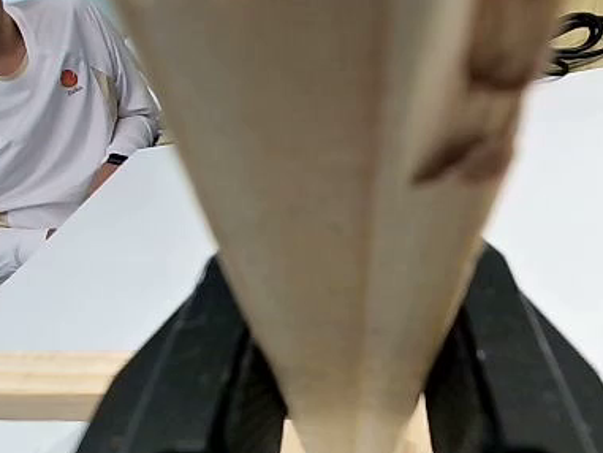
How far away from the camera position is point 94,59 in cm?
100.3

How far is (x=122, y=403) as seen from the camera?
0.061 meters

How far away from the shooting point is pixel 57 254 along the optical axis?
0.640 meters

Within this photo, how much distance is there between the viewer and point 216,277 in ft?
0.239

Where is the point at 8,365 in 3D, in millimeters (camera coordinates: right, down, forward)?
(-72, 34, 131)

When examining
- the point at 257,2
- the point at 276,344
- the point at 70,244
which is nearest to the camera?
the point at 257,2

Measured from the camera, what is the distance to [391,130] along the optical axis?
41 millimetres

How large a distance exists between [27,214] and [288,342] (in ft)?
3.543

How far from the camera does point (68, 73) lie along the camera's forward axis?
38.21 inches

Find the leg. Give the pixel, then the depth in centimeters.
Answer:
(356, 110), 4.0 centimeters

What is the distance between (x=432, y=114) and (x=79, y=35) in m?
1.102

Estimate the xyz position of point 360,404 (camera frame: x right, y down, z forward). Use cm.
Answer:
(0.9, 2.6, 7.2)

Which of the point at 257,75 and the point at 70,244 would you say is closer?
the point at 257,75

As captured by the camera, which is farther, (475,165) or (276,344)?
(276,344)

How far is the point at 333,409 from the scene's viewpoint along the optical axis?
0.073 m

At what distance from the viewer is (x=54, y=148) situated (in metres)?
0.986

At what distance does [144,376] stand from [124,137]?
106.4cm
